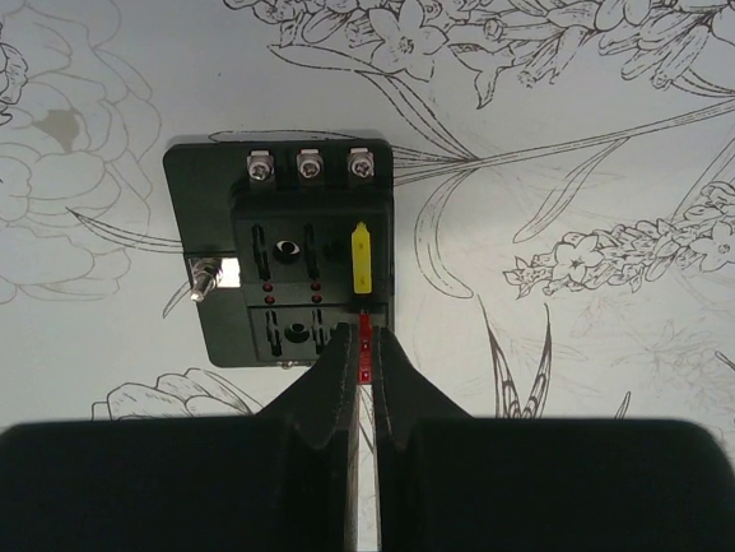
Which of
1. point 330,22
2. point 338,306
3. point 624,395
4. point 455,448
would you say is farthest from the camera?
point 624,395

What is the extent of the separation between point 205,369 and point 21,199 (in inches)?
3.44

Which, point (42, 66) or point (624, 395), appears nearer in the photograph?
point (42, 66)

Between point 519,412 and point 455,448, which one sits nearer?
point 455,448

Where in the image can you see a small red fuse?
(367, 351)

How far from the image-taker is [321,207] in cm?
14.4

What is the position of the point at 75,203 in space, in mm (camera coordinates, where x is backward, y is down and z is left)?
(-164, -24, 96)

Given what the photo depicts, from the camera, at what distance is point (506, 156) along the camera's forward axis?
157 mm

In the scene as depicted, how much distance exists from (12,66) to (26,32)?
0.037ft

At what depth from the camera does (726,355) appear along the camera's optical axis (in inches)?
7.80

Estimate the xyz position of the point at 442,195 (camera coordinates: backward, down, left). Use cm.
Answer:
(-16.3, -2.6, -2.5)

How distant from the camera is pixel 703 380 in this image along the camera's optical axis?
0.205 m

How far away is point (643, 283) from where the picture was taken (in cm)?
18.1

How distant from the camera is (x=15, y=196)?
163 millimetres

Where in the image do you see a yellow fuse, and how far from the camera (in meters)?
[361,244], 0.141 meters

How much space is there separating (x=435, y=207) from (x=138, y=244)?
102 mm

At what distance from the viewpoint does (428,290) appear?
182mm

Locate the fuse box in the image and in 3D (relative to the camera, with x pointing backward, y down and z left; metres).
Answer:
(283, 255), at (-0.152, -0.006, 0.026)

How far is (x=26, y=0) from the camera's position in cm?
13.5
